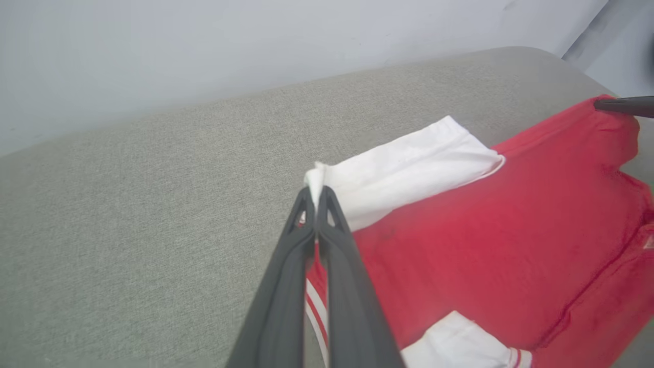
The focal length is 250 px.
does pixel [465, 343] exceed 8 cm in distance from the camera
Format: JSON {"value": true}
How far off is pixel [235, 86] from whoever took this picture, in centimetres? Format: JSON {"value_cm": 51.2}
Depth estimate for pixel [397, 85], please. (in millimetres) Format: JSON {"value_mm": 404}
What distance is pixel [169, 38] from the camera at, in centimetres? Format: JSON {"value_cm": 40.4}
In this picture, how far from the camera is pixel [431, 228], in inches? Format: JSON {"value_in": 9.9}
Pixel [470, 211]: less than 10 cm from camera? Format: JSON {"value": false}
